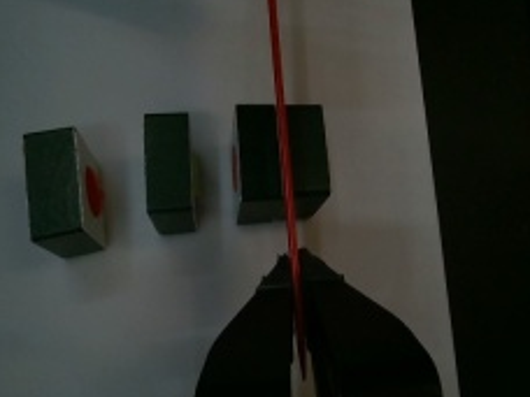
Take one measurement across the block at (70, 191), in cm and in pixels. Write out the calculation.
Real size ≈ 3.0 cm
Endpoints: (29, 195), (101, 189)
Size in pixels = √((101 − 29)² + (195 − 189)²) = 72 px
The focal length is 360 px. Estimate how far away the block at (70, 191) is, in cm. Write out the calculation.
Depth = focal length × real size ÷ size in pixels = 360 × 3.0 ÷ 72 = 15.0 cm
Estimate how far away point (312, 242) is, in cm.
18.6
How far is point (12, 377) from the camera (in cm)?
15.6
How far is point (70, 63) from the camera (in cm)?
18.3
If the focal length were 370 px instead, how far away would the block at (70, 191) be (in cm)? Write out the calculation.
Depth = focal length × real size ÷ size in pixels = 370 × 3.0 ÷ 72 = 15.4 cm
